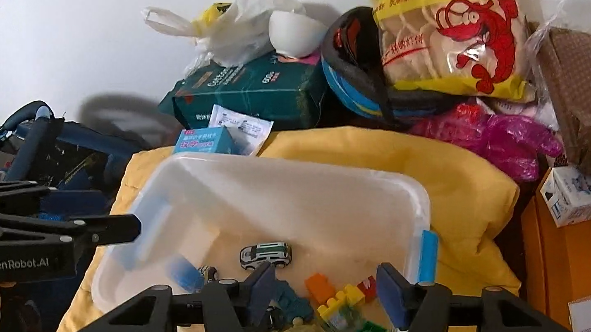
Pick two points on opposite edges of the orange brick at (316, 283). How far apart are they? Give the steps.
Physical size ≈ 3.2 cm
Endpoints: (311, 275), (327, 299)
Size in pixels = sqrt((327 - 311)^2 + (299 - 275)^2) = 29 px
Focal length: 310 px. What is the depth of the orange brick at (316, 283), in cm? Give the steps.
Distance = focal length * physical size / size in pixels = 310 * 3.2 / 29 = 34.2 cm
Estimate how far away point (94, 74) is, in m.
0.72
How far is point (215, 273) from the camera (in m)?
0.35
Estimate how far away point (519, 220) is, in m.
0.36
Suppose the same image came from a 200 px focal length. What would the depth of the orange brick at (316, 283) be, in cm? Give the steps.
Distance = focal length * physical size / size in pixels = 200 * 3.2 / 29 = 22.1 cm
